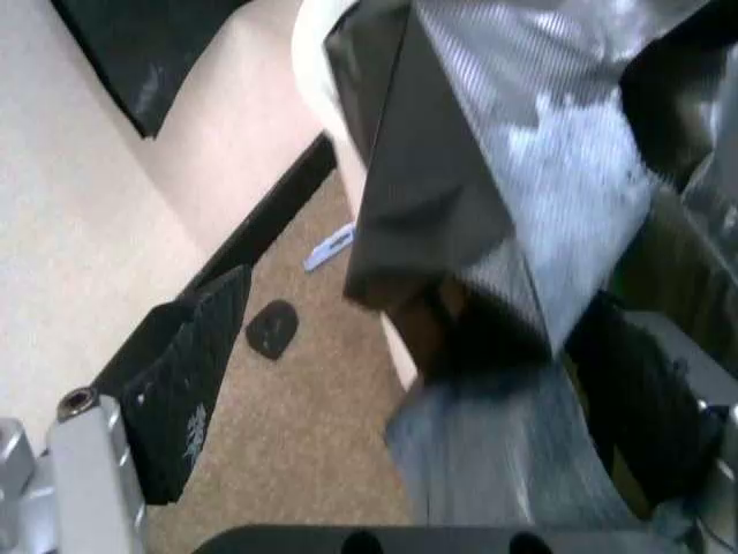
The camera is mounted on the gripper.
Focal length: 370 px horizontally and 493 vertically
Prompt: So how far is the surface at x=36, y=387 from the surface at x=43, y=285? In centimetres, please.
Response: About 7.3 centimetres

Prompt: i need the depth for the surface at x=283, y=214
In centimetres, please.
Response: About 49.9 centimetres

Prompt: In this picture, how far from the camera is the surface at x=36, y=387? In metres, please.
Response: About 0.327 metres

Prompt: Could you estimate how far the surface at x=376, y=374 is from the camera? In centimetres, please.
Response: About 44.3 centimetres

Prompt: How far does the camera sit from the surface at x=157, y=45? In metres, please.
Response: About 0.290 metres

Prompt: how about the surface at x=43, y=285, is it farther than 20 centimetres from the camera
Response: Yes

